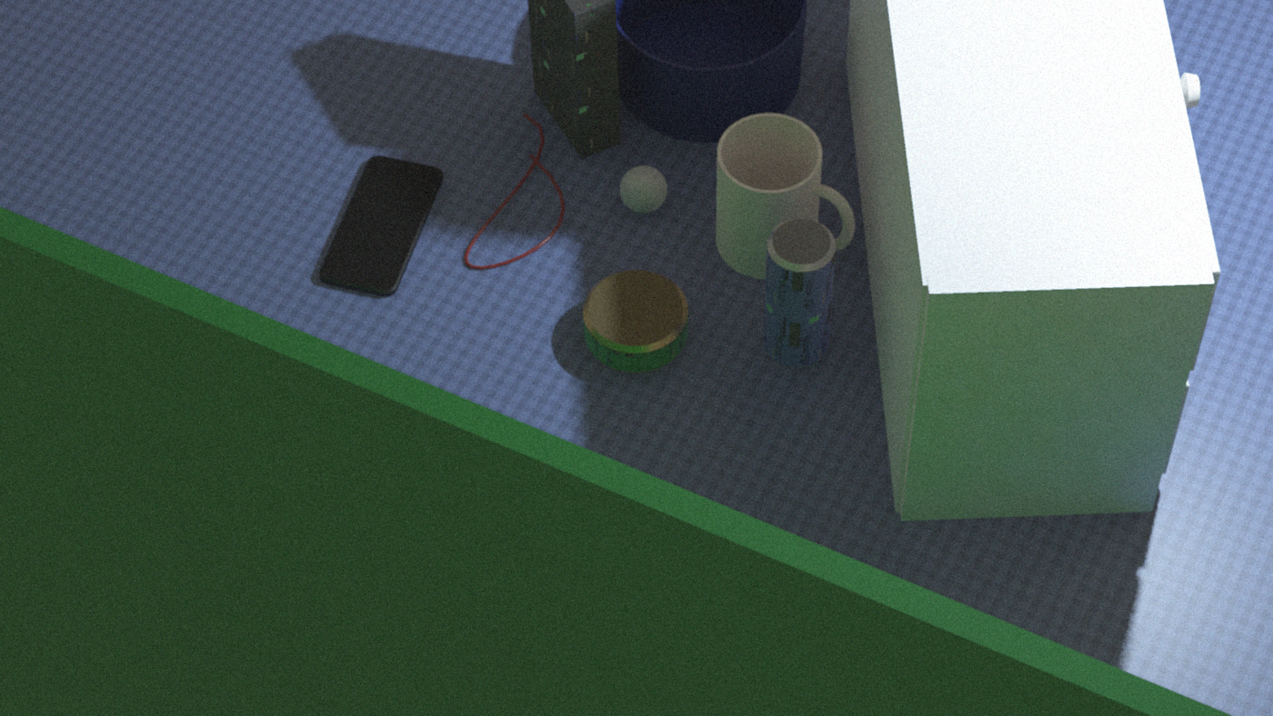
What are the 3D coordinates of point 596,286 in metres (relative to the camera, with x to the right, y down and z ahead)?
(-0.032, -0.058, 2.099)

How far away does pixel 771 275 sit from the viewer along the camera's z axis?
2010 mm

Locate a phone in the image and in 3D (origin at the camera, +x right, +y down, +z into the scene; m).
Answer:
(381, 226), at (-0.214, -0.111, 2.174)

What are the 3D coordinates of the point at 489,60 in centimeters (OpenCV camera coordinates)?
(-13.0, -26.4, 229.4)

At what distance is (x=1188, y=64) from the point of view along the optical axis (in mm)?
2278

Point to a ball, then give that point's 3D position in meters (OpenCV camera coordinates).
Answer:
(643, 189), at (0.006, -0.141, 2.158)

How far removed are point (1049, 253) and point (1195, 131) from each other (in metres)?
0.501

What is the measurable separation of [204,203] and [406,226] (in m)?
0.179

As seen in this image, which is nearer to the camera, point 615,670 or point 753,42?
point 615,670

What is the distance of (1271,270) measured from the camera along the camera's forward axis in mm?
2142

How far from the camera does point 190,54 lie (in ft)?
7.558

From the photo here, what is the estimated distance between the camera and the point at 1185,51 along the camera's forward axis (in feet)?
7.504

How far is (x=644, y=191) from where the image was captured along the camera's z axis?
2158 millimetres

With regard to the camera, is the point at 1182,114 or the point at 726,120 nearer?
the point at 1182,114

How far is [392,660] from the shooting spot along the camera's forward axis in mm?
1848

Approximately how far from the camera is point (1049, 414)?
1.893 m

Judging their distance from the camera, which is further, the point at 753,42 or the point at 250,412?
the point at 753,42

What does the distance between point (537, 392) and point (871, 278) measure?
0.293 metres

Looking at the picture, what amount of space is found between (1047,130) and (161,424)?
2.163ft
